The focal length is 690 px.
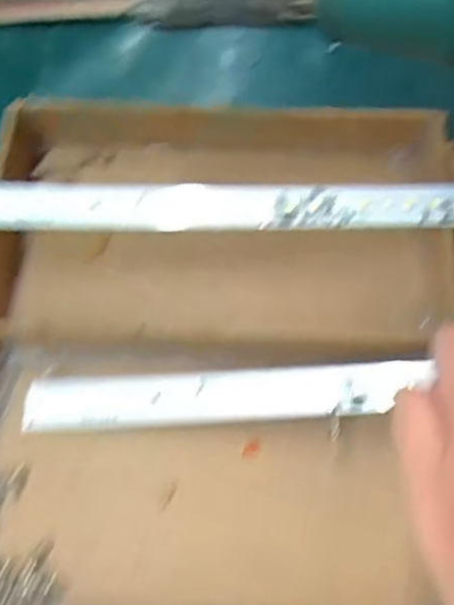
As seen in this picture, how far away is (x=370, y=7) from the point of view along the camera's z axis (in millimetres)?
210

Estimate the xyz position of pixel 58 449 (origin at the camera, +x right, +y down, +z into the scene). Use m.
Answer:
(-0.071, 0.062, 0.301)

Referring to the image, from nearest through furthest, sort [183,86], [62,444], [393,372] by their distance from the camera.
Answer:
1. [393,372]
2. [62,444]
3. [183,86]

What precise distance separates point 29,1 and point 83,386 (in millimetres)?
208

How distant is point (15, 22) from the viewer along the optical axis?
36.0 cm

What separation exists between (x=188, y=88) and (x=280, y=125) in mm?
72

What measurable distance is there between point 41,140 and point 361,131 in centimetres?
15.4

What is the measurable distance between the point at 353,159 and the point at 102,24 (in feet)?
0.500

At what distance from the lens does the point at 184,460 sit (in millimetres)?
297

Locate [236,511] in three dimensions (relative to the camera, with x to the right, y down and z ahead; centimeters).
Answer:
(0.4, 8.5, 29.0)

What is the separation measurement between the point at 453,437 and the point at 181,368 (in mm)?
128

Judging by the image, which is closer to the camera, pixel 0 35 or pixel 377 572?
pixel 377 572

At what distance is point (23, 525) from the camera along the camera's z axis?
0.291 metres

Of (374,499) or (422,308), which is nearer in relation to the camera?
(374,499)

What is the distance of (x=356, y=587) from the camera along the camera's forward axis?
27.6 cm

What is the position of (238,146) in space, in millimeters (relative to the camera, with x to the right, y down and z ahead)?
(5, -76, 326)

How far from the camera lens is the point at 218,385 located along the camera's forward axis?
0.942ft

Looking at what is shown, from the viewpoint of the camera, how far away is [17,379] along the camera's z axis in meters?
0.308

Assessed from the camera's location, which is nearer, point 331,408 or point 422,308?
point 331,408

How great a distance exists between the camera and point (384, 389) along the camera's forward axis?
27.0 centimetres

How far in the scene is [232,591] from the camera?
0.281 m

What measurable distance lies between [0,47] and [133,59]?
7.4 centimetres

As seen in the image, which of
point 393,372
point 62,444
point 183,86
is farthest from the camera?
point 183,86
